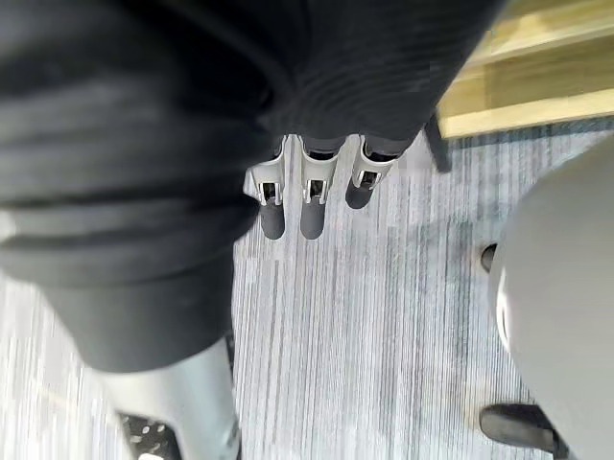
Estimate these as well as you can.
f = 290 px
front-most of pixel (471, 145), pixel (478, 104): pixel (478, 104)
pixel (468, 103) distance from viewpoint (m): 0.461
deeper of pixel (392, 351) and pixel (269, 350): pixel (269, 350)
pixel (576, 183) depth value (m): 0.178
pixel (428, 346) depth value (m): 0.561
